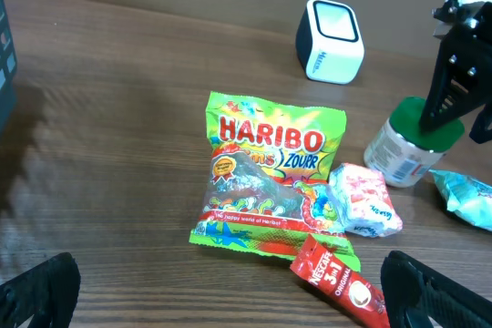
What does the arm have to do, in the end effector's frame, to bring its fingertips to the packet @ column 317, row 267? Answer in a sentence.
It's 6.6 centimetres to the right, 9.8 centimetres down and 9.8 centimetres forward in the gripper's frame.
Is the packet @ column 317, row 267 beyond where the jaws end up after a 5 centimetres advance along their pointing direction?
yes
